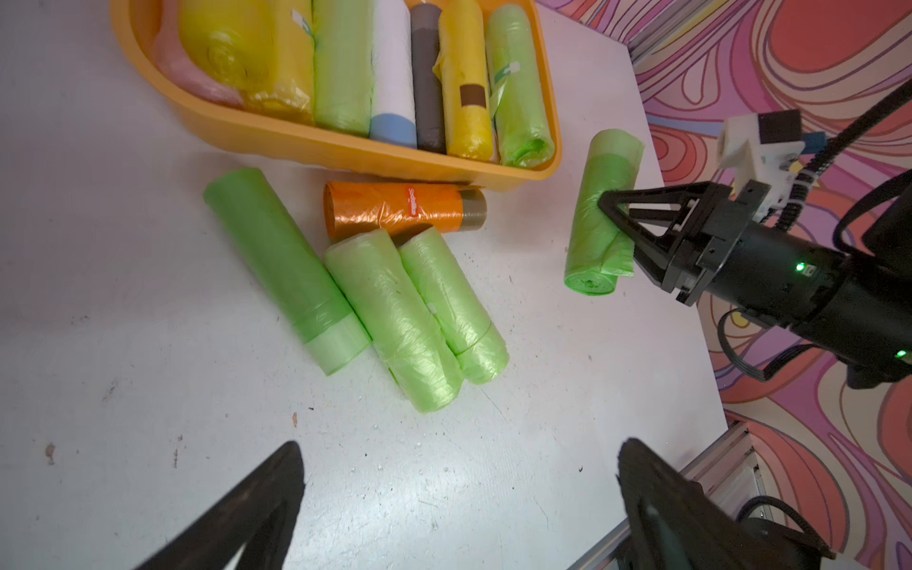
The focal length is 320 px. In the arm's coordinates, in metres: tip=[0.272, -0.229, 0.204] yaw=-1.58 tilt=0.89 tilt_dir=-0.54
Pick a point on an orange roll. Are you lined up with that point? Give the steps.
Orange roll: pixel (397, 206)
Spot straight below the gripper: (331, 407)
Gap right in the picture: about 0.030 m
Gap up in the picture: about 0.150 m
Picture right, in the arm's axes = (cos(yaw), sin(yaw)) = (cos(-1.58), sin(-1.58)) = (-0.009, -1.000)
Picture up, in the arm's axes = (-sin(yaw), cos(yaw)) = (1.000, -0.009)
Move = gap right * picture right + gap up * picture up = 0.030 * (-0.009, -1.000) + 0.150 * (1.000, -0.009) = (0.150, -0.031) m
Goal = tip + move = (0.272, -0.229) + (0.150, -0.031) = (0.422, -0.260) m
Distance to move = sqrt(0.150^2 + (-0.031)^2) = 0.153 m
Lined up (within 0.02 m)? 0.153 >= 0.02, so no
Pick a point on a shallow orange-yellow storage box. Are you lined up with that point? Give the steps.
Shallow orange-yellow storage box: pixel (239, 131)
Spot straight below the gripper: (331, 407)
Gap right in the picture: about -0.083 m
Gap up in the picture: about 0.163 m
Picture right, in the arm's axes = (cos(yaw), sin(yaw)) = (cos(-1.58), sin(-1.58)) = (-0.009, -1.000)
Picture up, in the arm's axes = (-sin(yaw), cos(yaw)) = (1.000, -0.009)
Move = gap right * picture right + gap up * picture up = -0.083 * (-0.009, -1.000) + 0.163 * (1.000, -0.009) = (0.164, 0.082) m
Goal = tip + move = (0.272, -0.229) + (0.164, 0.082) = (0.436, -0.147) m
Distance to move = sqrt(0.164^2 + 0.082^2) = 0.183 m
Lined up (within 0.02 m)? 0.183 >= 0.02, so no
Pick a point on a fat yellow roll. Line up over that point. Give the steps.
Fat yellow roll: pixel (460, 68)
Spot straight below the gripper: (331, 407)
Gap right in the picture: about 0.067 m
Gap up in the picture: about 0.267 m
Picture right, in the arm's axes = (cos(yaw), sin(yaw)) = (cos(-1.58), sin(-1.58)) = (-0.009, -1.000)
Picture up, in the arm's axes = (-sin(yaw), cos(yaw)) = (1.000, -0.009)
Move = gap right * picture right + gap up * picture up = 0.067 * (-0.009, -1.000) + 0.267 * (1.000, -0.009) = (0.266, -0.069) m
Goal = tip + move = (0.272, -0.229) + (0.266, -0.069) = (0.538, -0.298) m
Distance to move = sqrt(0.266^2 + (-0.069)^2) = 0.275 m
Lined up before moving (within 0.02 m)? 0.275 >= 0.02, so no
